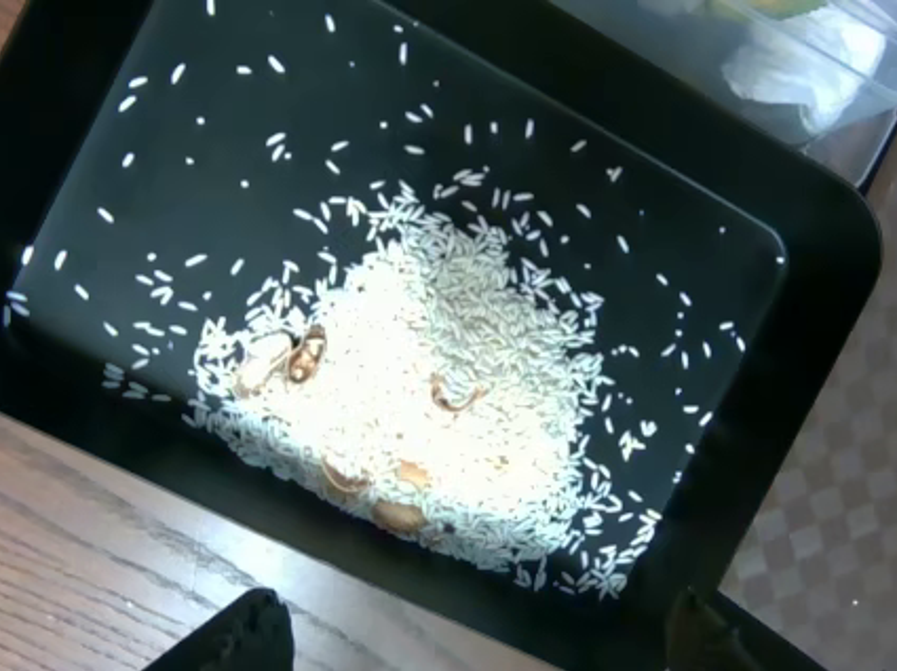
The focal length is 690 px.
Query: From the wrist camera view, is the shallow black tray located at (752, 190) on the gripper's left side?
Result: No
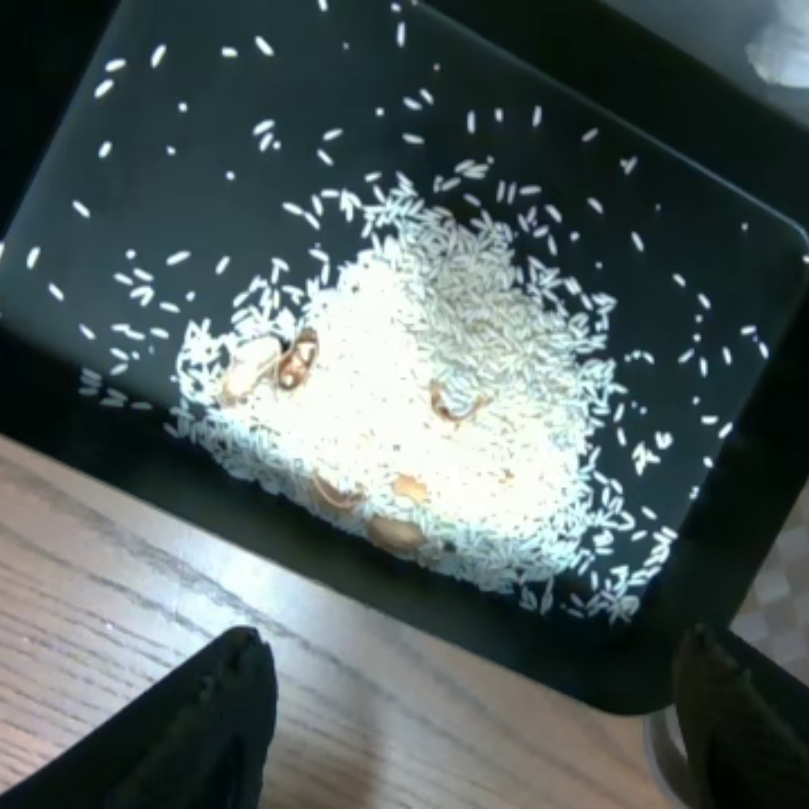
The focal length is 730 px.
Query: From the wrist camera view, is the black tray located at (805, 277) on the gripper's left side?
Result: No
